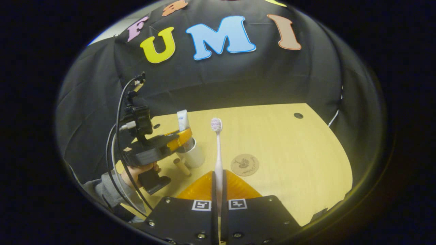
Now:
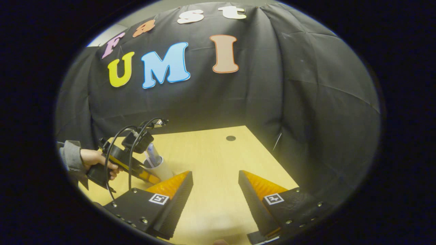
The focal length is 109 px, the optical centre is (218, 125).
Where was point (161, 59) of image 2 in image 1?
[215, 30]
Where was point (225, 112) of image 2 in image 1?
[290, 88]
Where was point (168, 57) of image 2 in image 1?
[224, 28]
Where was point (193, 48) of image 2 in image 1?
[251, 22]
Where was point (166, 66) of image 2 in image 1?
[223, 36]
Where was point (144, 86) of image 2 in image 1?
[196, 58]
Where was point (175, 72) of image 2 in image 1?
[236, 43]
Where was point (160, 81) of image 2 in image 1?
[218, 52]
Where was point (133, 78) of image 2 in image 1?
[179, 51]
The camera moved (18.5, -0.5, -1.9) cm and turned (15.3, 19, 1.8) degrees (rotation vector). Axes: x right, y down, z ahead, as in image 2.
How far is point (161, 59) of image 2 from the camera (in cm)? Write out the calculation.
In image 1: (215, 30)
Lens distortion: too large to triangulate
Depth: about 51.7 cm
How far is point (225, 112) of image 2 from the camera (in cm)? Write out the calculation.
In image 1: (290, 88)
Lens distortion: too large to triangulate
Depth: about 70.3 cm
